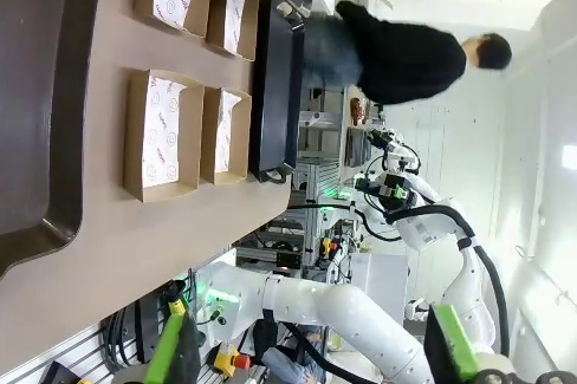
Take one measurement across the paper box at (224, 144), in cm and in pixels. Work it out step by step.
Actual span ≈ 15.4 cm
Opposite edges: (222, 184), (228, 88)
Apparent span = √((228 - 222)² + (184 - 88)²) = 96 px
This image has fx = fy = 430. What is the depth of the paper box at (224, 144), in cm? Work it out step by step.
Distance from the camera = focal length × actual span / apparent span = 430 × 15.4 / 96 = 69.0 cm
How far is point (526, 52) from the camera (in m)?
4.334
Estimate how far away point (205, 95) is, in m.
0.608
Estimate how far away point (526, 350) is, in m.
3.649
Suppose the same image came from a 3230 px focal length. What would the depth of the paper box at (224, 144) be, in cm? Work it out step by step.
Distance from the camera = focal length × actual span / apparent span = 3230 × 15.4 / 96 = 518.1 cm
